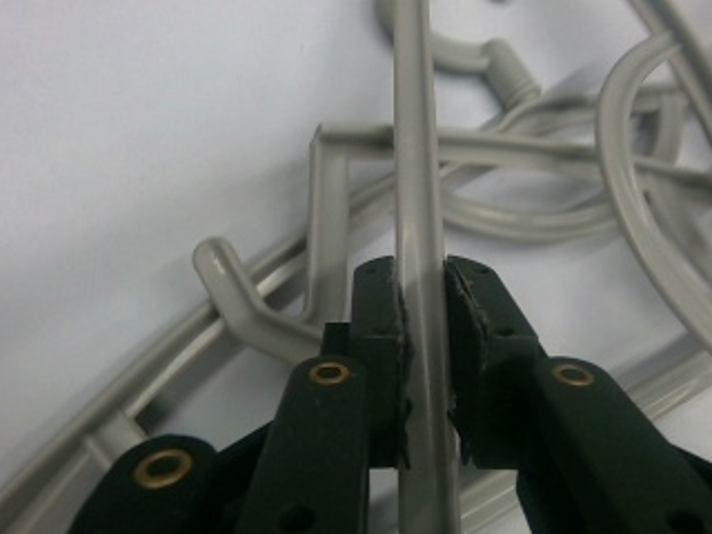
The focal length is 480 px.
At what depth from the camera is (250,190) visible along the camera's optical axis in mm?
157

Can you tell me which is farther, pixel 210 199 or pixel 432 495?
pixel 210 199

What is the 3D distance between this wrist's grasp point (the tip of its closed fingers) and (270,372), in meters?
0.051

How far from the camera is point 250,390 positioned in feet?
0.443

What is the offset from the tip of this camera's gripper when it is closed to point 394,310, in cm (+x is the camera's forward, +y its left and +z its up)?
(-3.3, 0.8, 0.0)

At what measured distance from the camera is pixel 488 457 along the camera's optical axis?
71 mm

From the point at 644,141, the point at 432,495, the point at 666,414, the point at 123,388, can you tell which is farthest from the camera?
the point at 644,141

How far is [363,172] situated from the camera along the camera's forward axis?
16.0 cm

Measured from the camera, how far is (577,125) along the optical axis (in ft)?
0.588

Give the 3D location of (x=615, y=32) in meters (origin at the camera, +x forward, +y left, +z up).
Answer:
(0.205, -0.114, 0.103)

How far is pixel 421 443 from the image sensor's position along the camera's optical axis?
7.9cm

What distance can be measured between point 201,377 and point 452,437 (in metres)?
0.081

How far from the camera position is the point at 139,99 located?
16.6cm

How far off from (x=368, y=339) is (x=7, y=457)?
0.109m

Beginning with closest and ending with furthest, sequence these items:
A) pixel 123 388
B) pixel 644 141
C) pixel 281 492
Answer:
pixel 281 492
pixel 123 388
pixel 644 141

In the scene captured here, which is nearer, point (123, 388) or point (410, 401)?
point (410, 401)

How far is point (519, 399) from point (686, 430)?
113 mm

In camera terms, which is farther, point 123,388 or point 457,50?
point 457,50

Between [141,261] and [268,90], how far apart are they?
74 mm

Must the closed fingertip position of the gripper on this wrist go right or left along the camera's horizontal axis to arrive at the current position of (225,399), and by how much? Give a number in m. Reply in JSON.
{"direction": "left", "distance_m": 0.050}

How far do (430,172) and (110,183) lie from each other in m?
0.104

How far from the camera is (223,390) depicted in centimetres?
13.4

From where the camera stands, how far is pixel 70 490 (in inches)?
3.87

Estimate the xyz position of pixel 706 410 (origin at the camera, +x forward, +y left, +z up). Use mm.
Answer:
(146, -111, -45)

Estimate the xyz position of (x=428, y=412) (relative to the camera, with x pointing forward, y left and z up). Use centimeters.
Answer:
(8.1, -1.2, -2.5)

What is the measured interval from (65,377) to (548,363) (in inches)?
4.87

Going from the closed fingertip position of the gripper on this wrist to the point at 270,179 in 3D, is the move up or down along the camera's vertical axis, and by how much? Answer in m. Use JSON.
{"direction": "up", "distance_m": 0.036}
